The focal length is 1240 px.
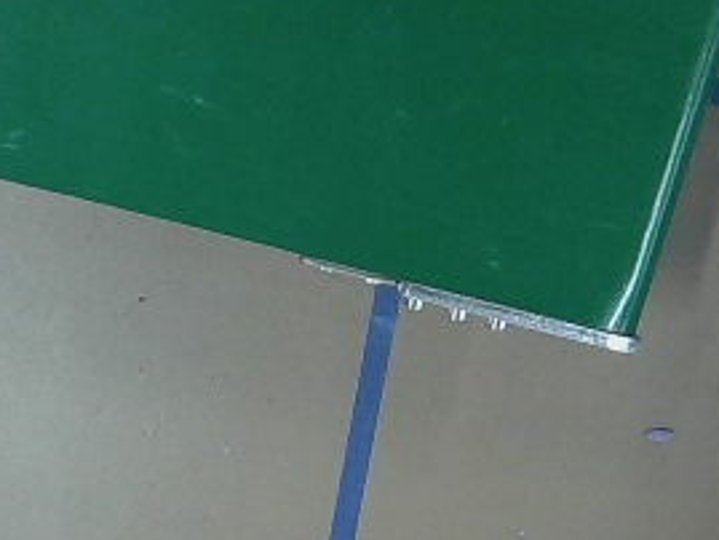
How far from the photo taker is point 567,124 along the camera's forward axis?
1.289ft

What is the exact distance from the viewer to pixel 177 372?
47.6 centimetres

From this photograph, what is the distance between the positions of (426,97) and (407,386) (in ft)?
0.435

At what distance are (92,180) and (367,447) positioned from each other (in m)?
0.161

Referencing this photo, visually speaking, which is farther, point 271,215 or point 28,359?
point 28,359

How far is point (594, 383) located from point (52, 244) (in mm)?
215

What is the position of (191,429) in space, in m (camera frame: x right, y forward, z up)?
(-0.066, 0.480, -0.062)

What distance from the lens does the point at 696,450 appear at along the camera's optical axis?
1.597ft

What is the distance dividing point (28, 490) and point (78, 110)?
0.564ft

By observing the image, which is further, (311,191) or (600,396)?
(600,396)

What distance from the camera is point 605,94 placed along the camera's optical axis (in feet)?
1.286

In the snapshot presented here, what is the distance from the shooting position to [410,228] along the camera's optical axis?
39.6cm

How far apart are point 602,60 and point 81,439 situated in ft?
0.797

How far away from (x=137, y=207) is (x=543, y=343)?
17.2 centimetres

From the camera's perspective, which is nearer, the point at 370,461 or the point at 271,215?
the point at 271,215

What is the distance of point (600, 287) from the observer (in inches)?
15.73

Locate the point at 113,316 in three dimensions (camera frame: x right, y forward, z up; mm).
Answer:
(-95, 471, -18)

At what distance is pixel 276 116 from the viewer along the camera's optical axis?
0.391 m

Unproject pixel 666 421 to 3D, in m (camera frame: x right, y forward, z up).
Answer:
(0.120, 0.485, -0.059)

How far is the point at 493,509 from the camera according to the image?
1.603 ft

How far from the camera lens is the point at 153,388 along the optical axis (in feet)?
1.563
